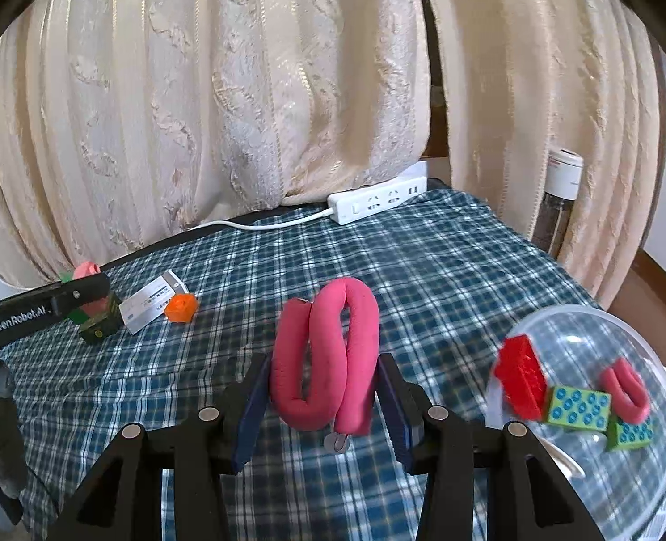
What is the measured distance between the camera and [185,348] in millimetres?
260

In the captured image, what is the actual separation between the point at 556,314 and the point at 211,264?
1.449ft

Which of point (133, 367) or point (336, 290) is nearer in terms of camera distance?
point (336, 290)

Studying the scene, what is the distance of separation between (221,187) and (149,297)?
22.4 cm

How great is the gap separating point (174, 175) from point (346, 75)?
350 millimetres

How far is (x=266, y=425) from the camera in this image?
185 millimetres

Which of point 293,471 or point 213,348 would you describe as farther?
point 213,348

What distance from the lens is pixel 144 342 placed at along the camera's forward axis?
0.893 ft

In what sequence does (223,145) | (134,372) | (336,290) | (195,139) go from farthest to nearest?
(195,139), (223,145), (134,372), (336,290)

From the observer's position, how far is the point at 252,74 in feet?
0.998

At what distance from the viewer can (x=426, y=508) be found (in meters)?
0.041

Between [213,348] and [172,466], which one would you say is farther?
[213,348]

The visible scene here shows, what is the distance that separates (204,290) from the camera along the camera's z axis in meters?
0.342

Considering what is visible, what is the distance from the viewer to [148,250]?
0.482m

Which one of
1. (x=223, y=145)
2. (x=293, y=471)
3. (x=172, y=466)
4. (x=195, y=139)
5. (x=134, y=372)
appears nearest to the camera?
(x=172, y=466)

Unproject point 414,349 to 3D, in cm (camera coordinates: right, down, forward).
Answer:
(7.1, 6.8, 22.7)

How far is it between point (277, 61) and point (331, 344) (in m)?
0.419

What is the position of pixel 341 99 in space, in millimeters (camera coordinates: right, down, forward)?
(17, -300, 416)

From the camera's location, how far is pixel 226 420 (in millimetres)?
67

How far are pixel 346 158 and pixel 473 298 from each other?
0.309 metres

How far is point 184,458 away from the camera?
49mm

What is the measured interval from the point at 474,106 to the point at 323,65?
303 mm

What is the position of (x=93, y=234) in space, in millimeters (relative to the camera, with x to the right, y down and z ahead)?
(-521, -91, 429)
